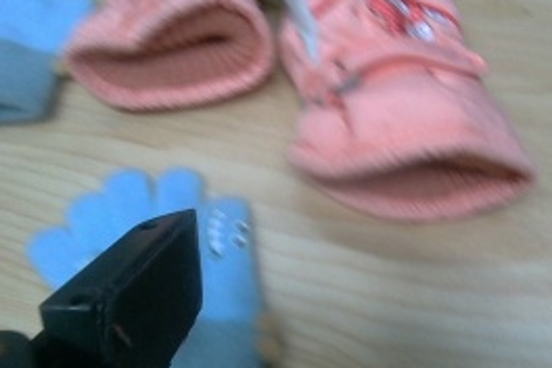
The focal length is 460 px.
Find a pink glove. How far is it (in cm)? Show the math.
Position in the image: (170, 51)
Endpoints: (74, 37), (270, 37)
Size in the image = 270 - 74 = 196 px
Real size ~ 9.0 cm
Depth = focal length * real size / size in the image = 460 * 9.0 / 196 = 21.1 cm
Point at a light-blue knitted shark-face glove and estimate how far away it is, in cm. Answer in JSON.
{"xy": [13, 19], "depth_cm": 26.5}
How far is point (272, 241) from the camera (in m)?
0.198
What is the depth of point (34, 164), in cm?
22.3
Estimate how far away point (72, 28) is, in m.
0.264
